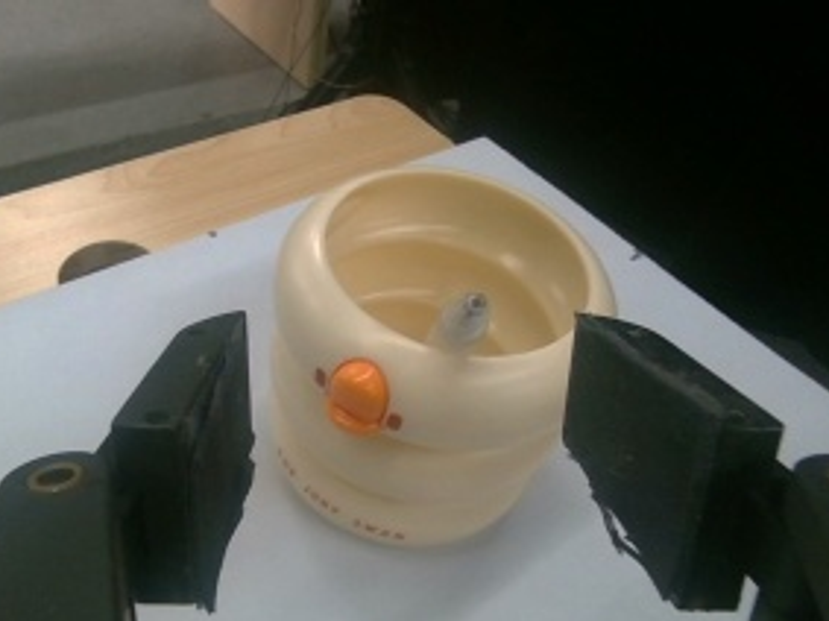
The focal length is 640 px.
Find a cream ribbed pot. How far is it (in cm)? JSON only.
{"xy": [429, 352], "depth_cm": 15.8}
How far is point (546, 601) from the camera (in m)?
0.222
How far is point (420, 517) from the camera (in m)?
0.205
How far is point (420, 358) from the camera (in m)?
0.158
